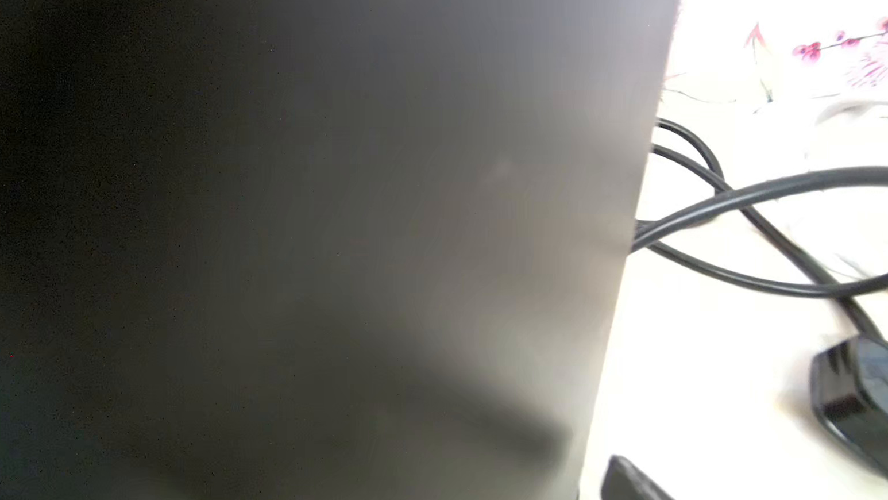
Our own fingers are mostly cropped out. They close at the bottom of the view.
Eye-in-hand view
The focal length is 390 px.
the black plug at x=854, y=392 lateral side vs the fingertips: right
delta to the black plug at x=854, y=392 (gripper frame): right: 0.173 m; down: 0.025 m; forward: 0.052 m
